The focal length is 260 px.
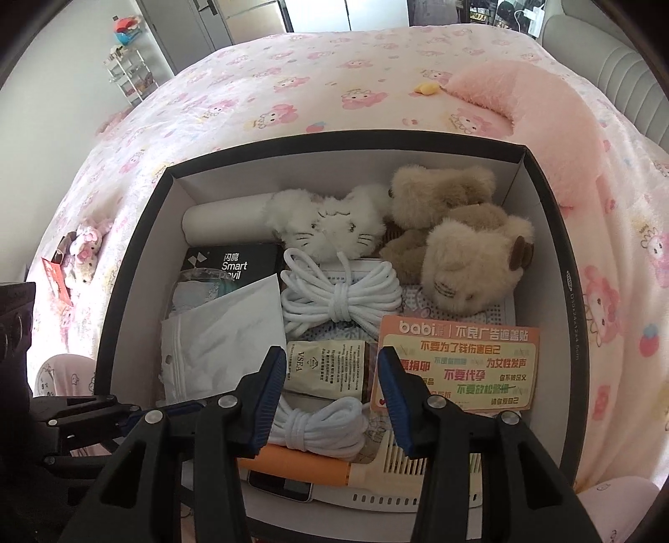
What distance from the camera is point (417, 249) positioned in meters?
0.160

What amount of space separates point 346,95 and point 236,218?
337 mm

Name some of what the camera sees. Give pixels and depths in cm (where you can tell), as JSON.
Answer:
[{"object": "orange sticker card", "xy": [456, 364], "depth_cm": 12.9}, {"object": "small VSEA sachet", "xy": [326, 368], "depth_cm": 14.3}, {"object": "black box", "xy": [556, 259]}, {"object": "bed", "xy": [335, 84], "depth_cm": 39.1}, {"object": "white plush cat", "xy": [330, 222], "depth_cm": 17.7}, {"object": "white roll", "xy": [222, 217], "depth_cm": 20.5}]

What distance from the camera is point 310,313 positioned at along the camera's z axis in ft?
0.528

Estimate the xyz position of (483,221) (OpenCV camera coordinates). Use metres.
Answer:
(0.085, -0.036, 0.123)

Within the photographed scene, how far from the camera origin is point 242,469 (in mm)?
131

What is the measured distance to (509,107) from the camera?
0.245m

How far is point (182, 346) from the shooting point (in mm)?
161

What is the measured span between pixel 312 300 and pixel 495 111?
0.438m

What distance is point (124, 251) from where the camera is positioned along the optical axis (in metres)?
0.301

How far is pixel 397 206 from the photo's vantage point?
0.543ft

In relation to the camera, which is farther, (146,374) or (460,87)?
(460,87)

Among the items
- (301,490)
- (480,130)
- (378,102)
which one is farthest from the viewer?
(378,102)

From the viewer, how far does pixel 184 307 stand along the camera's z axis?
0.190 m

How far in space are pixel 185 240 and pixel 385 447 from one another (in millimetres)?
240

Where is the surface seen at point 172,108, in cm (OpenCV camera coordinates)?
(-47.5, -52.8, 52.3)

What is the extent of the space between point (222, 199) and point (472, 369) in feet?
0.793
